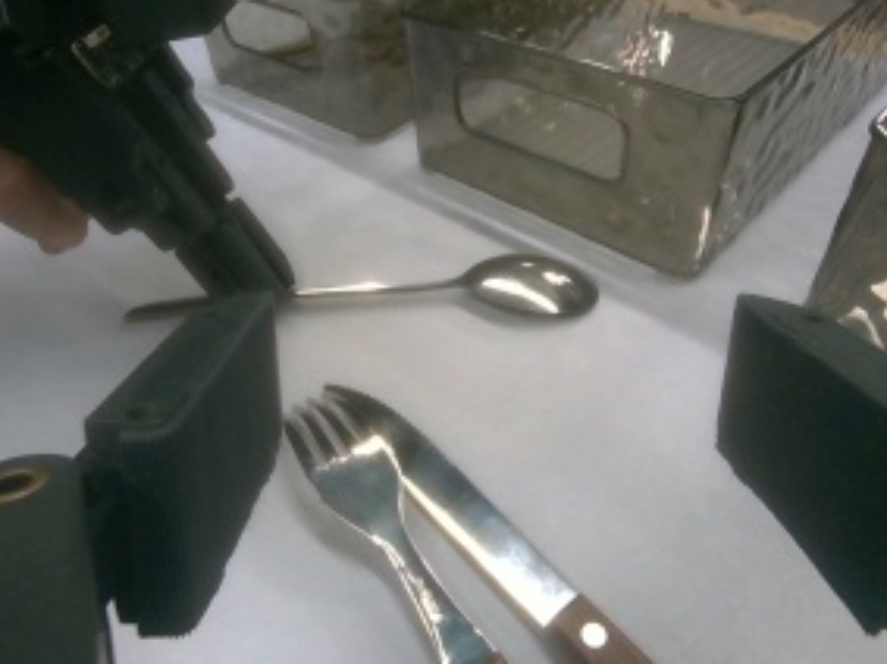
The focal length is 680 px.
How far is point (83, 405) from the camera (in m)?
0.239
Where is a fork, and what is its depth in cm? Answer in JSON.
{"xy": [343, 455], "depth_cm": 19.5}
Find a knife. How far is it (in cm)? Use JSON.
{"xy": [465, 515], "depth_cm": 19.3}
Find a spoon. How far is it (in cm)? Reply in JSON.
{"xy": [524, 283], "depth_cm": 27.1}
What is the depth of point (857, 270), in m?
0.214
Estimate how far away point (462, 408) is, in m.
0.228
